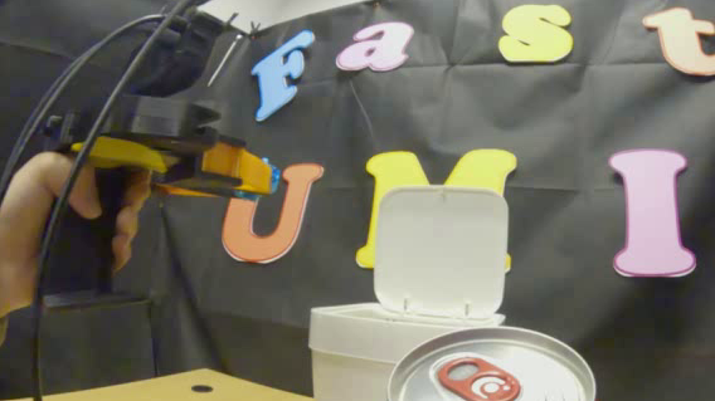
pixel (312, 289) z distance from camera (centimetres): 93.9
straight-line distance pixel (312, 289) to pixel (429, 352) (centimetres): 85.7
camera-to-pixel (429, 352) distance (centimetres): 11.2
